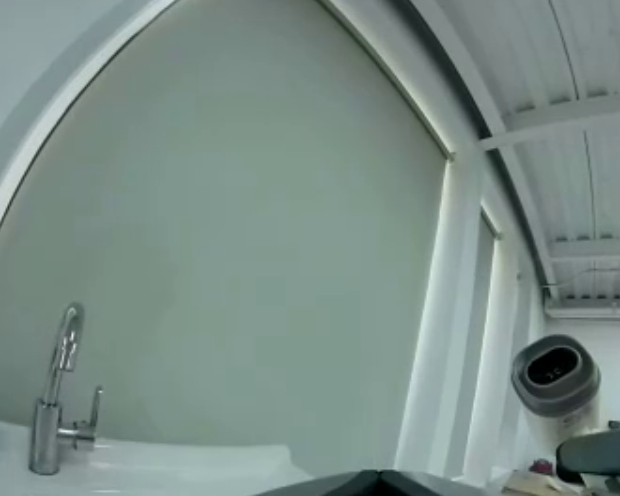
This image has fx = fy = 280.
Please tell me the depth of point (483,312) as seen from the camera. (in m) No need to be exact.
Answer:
1.90 m
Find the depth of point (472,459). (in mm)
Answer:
1474 mm
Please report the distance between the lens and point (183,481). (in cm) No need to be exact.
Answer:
42 cm
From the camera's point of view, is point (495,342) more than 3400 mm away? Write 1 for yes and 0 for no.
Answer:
0
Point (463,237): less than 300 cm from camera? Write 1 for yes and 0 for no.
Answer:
1
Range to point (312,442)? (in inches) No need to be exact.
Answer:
32 in
